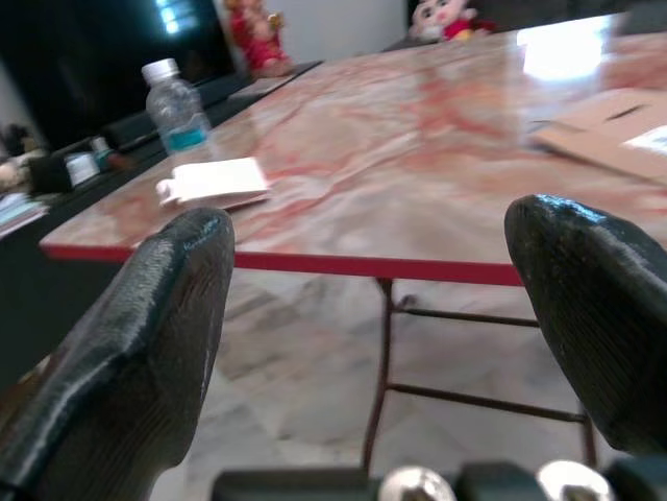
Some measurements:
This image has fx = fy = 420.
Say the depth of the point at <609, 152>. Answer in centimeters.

35.4

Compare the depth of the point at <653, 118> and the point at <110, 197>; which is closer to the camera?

point at <653, 118>

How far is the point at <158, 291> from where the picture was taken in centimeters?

6.2

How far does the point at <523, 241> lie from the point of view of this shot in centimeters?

9.2

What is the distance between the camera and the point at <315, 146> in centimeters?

55.4

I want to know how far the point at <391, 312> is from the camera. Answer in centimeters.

86.8

